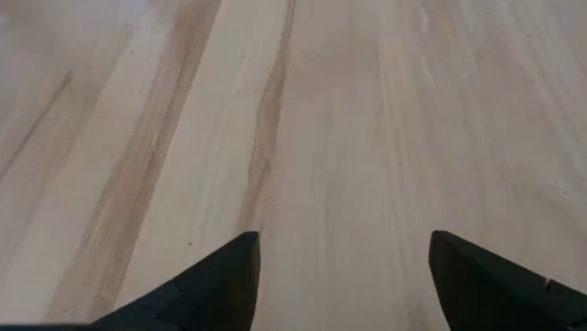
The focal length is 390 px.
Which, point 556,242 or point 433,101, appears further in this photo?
point 433,101

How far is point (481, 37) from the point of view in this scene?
0.640 ft

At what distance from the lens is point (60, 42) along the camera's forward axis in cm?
23.1

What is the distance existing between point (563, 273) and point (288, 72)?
14.3cm

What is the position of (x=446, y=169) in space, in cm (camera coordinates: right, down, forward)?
(6.0, 0.2, 14.8)

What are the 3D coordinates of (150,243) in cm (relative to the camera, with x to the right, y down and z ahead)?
(-5.3, 2.9, 14.3)

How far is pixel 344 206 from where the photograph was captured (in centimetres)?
14.3

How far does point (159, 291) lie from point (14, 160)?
0.490 feet

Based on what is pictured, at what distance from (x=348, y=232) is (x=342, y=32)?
4.75 inches

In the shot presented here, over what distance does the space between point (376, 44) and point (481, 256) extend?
143mm

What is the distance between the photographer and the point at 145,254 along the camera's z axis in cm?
14.0

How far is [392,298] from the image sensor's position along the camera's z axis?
0.396 ft

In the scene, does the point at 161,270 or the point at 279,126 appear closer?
the point at 161,270

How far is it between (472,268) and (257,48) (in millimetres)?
164

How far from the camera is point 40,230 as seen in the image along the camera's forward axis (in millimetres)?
152

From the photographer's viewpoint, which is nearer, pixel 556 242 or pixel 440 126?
pixel 556 242

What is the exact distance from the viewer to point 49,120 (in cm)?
19.0

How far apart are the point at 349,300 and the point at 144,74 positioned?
6.13 inches

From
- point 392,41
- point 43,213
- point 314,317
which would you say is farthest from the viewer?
point 392,41

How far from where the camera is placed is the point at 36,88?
0.678 ft

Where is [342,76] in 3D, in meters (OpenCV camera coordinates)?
(0.024, -0.043, 0.188)

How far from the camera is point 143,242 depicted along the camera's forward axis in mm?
143

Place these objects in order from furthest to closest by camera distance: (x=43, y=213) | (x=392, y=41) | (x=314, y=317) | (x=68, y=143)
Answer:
(x=392, y=41) > (x=68, y=143) > (x=43, y=213) > (x=314, y=317)
